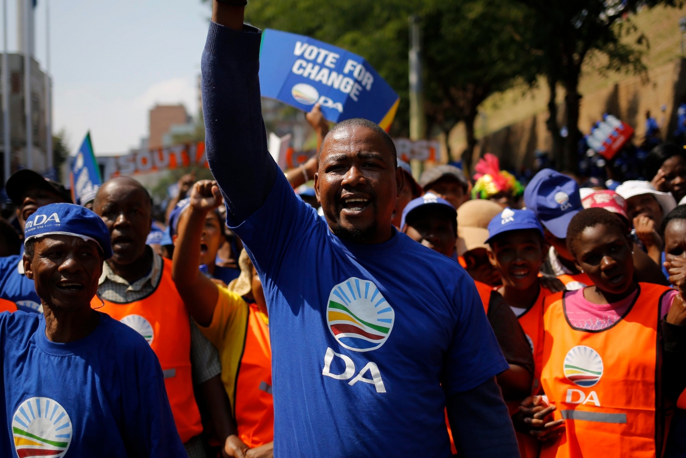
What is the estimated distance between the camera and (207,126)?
186cm

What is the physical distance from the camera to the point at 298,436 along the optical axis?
1.91 m

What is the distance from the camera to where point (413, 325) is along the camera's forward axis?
190cm

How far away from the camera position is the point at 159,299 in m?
3.35

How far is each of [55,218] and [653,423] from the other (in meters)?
2.45

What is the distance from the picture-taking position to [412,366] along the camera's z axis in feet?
6.18

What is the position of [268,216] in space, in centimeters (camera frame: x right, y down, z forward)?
(-21, -3, 199)

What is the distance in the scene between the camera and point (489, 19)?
15.3 m

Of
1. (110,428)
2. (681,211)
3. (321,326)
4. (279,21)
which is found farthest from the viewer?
(279,21)

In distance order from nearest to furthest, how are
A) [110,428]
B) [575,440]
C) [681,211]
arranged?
[110,428]
[575,440]
[681,211]

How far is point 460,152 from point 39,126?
27.4 m

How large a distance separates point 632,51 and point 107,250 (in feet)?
54.6

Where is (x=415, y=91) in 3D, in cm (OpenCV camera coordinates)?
(168, -317, 1652)

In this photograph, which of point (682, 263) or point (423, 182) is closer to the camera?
point (682, 263)

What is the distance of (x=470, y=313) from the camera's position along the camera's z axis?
2.00 meters

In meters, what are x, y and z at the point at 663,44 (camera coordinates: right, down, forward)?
(8.84, -5.09, 19.67)

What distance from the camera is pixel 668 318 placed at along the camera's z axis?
2981 mm

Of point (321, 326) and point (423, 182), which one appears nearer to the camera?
point (321, 326)

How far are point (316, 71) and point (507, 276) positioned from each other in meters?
2.74

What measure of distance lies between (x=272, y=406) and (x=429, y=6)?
15733 mm

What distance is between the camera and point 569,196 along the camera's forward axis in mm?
4393

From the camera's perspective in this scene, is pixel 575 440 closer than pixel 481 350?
No

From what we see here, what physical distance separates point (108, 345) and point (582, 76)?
2318 cm
